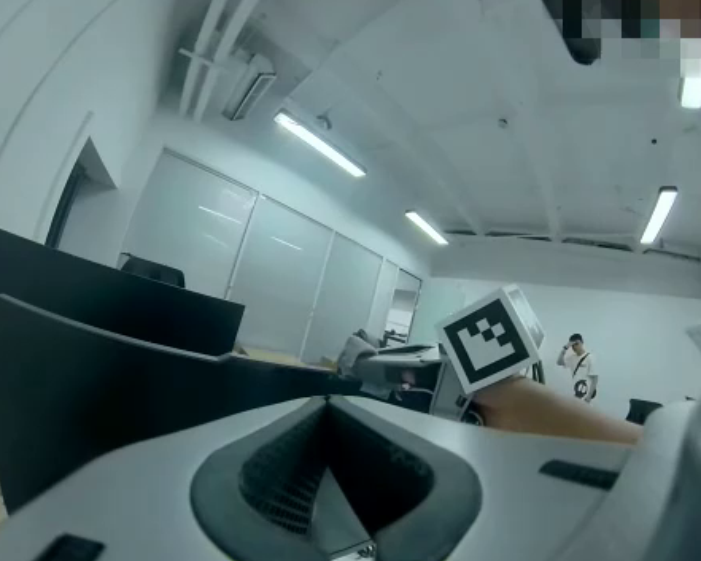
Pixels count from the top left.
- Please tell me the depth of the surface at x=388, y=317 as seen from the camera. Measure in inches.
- 173.9 inches
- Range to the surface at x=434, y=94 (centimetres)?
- 214.6 centimetres
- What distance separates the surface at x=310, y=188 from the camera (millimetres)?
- 3120 millimetres
